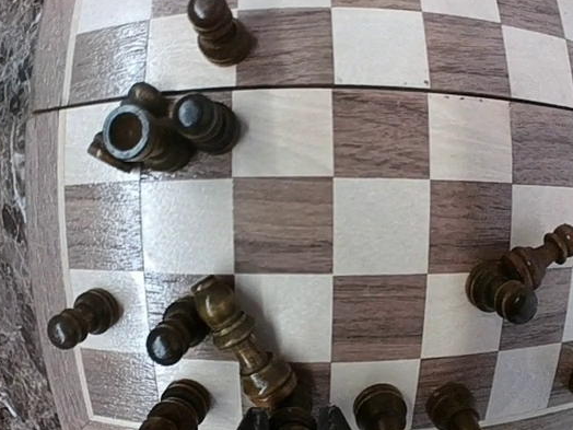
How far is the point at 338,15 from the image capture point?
0.110 meters

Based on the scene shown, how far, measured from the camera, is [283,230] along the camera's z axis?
11.4 cm

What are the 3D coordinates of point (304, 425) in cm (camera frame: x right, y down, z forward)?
(0.4, 4.9, 7.9)

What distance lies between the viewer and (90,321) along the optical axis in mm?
104

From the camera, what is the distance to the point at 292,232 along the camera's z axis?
0.114 m

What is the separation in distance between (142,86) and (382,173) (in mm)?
77

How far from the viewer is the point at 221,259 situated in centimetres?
11.5

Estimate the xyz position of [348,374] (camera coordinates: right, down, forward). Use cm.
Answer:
(2.1, 5.3, 11.6)

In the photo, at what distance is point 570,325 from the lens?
0.365 feet

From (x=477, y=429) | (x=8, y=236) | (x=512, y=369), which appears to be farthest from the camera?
(x=8, y=236)

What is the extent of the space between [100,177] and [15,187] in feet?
0.228

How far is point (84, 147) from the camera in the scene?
115mm

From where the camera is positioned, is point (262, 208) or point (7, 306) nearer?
point (262, 208)

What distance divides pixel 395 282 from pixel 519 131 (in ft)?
0.221

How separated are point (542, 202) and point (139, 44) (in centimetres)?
14.9

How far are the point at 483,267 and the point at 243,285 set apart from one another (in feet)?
0.254

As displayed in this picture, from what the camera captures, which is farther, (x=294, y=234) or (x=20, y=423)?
(x=20, y=423)

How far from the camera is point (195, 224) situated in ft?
0.376

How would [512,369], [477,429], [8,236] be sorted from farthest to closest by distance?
1. [8,236]
2. [512,369]
3. [477,429]

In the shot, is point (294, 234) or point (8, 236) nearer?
point (294, 234)

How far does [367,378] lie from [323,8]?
0.123 meters

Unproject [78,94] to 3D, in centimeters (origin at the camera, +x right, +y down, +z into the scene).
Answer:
(-7.3, -4.3, 11.4)

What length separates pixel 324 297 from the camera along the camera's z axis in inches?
4.51
